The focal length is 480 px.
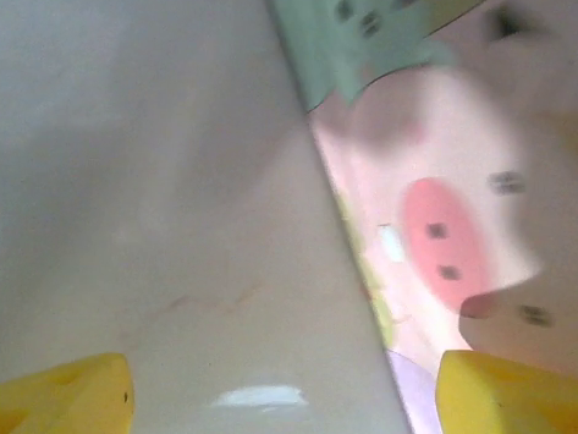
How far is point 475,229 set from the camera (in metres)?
0.088

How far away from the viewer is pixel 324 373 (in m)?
0.127

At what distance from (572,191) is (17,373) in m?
0.105

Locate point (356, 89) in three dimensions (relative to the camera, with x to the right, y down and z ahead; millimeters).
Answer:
(15, -28, 104)

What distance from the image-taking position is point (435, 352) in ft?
0.373

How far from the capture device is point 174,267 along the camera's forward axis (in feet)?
0.353

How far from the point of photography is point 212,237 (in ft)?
0.364

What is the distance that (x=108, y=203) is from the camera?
0.101 m

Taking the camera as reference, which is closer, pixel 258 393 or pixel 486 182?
pixel 486 182

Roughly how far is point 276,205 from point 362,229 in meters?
0.022

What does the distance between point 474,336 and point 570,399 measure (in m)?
0.027

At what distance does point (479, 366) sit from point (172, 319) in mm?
64

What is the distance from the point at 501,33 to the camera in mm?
71

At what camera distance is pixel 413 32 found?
0.086m

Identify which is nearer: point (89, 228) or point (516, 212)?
point (516, 212)

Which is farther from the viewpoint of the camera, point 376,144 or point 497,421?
point 376,144

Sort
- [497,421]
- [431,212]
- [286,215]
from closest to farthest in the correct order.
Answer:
[497,421] → [431,212] → [286,215]

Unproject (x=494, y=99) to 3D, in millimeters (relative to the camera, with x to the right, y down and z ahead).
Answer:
(32, -19, 76)

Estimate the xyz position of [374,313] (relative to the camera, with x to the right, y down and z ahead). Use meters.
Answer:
(0.023, 0.026, 0.132)

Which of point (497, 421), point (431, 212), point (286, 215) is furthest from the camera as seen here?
point (286, 215)

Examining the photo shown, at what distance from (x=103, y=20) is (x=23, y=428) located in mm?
77

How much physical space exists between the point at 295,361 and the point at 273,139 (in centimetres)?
5.6

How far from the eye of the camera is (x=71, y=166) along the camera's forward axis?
9.7 centimetres
